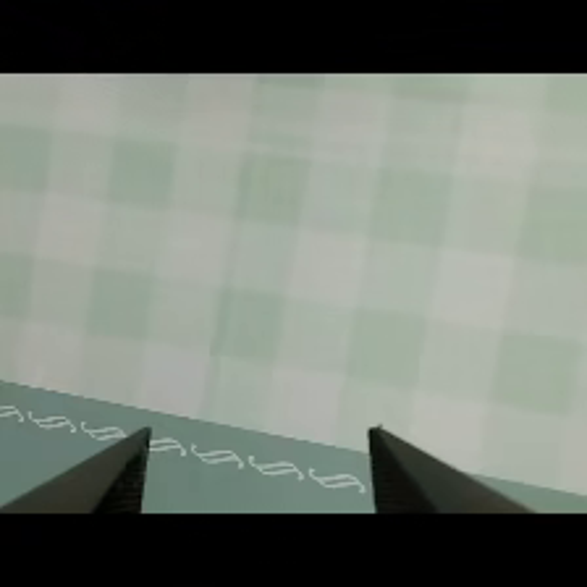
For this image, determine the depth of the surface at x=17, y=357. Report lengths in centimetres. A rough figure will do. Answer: 37 centimetres.
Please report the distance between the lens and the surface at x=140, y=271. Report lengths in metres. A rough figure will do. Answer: 0.36 metres.
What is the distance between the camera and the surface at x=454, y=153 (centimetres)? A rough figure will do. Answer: 33 centimetres.
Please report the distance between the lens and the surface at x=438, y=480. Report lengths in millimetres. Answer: 151 millimetres.
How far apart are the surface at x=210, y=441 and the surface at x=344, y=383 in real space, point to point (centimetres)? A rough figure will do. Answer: 8 centimetres.
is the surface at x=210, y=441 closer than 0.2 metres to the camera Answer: Nope.
